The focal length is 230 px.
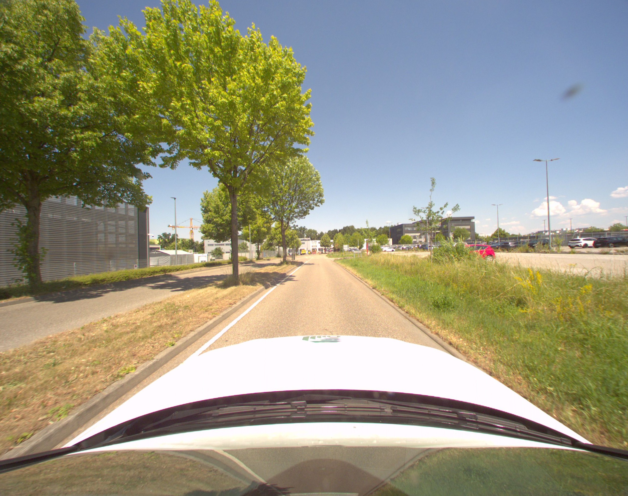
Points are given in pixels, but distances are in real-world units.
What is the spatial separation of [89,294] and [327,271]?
11856mm

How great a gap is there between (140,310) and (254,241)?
30.4 meters

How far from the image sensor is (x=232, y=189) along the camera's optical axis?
9226 mm

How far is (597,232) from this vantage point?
44284 millimetres

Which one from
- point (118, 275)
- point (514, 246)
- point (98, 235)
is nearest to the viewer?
point (118, 275)

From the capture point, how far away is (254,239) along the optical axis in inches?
1368

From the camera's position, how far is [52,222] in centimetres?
1854

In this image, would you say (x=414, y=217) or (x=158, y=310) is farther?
(x=414, y=217)

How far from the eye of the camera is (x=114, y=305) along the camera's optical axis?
22.2ft

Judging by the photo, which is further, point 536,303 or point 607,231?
point 607,231

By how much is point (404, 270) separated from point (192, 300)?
374 inches

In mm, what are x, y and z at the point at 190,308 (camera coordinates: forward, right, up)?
(5780, -3139, -1497)

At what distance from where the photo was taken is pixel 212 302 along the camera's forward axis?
637 cm

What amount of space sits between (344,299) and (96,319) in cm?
610

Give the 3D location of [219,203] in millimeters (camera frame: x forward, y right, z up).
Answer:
(23469, -9886, 4292)

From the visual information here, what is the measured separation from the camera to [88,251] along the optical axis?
21.3 meters

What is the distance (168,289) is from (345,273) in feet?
31.6

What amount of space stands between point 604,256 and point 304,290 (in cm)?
2475

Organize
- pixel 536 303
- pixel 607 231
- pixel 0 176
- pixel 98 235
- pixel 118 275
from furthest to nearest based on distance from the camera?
pixel 607 231 > pixel 98 235 > pixel 118 275 > pixel 0 176 > pixel 536 303

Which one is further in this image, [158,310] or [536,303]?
[158,310]

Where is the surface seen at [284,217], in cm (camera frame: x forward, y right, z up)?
(2008, -287, 247)

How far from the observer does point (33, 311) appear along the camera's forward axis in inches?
242

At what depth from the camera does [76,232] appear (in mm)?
20391
